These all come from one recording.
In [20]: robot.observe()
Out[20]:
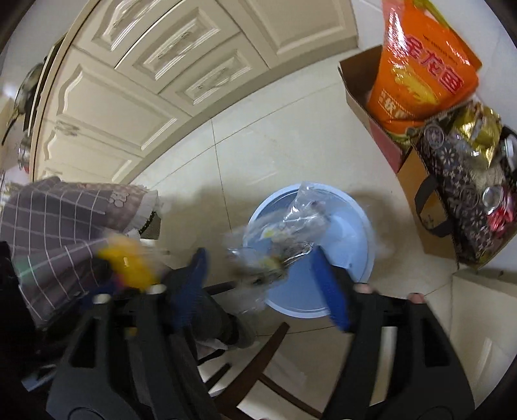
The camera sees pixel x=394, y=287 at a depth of 448 mm.
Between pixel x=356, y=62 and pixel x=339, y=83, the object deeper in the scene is pixel x=339, y=83.
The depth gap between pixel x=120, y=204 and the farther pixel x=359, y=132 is 265 mm.
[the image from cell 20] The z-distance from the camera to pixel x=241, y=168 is 757 mm.
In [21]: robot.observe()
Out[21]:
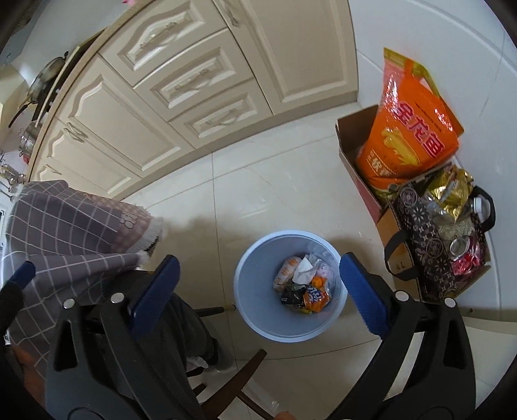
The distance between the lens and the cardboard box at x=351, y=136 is 631 mm.
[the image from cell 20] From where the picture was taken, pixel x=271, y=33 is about 516 mm away.
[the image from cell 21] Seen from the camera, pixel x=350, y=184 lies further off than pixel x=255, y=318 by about 288 mm.
